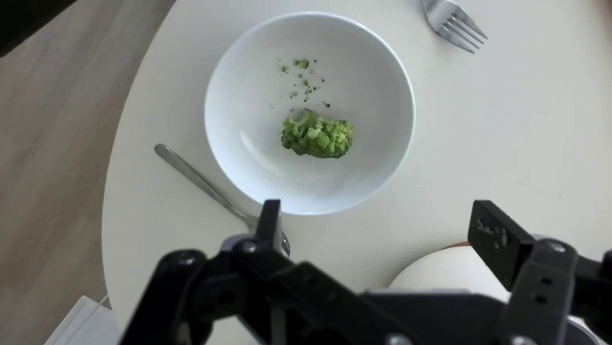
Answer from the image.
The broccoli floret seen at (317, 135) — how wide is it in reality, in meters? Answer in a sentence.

The width of the broccoli floret seen at (317, 135) is 0.041m.

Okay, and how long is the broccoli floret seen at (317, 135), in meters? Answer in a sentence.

Along its longest axis, the broccoli floret seen at (317, 135) measures 0.068m.

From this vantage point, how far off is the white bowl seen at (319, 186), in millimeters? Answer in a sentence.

The distance between the lens and the white bowl seen at (319, 186) is 359mm.

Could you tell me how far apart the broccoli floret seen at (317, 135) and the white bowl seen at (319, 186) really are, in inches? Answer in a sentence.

The estimated distance from the white bowl seen at (319, 186) to the broccoli floret seen at (317, 135) is 2.2in.

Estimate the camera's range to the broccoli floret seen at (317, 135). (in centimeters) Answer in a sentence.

Along the camera's viewing axis, the broccoli floret seen at (317, 135) is 33.0cm out.

